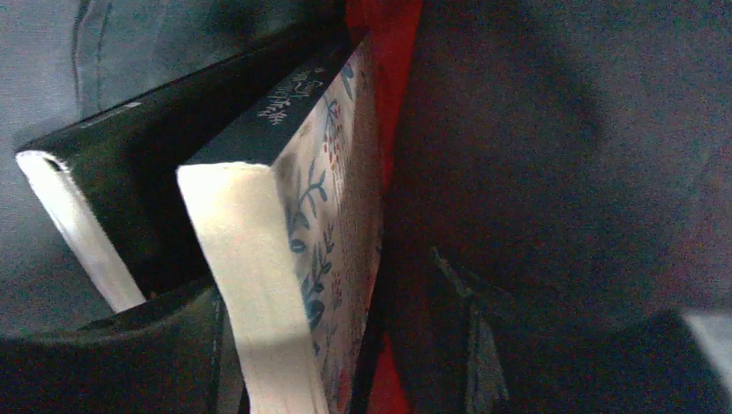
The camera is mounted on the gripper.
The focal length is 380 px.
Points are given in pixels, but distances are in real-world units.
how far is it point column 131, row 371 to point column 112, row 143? 7.7 centimeters.
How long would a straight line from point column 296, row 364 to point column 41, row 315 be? 7.6 centimeters.
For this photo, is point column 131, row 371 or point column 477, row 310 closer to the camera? Point column 131, row 371.
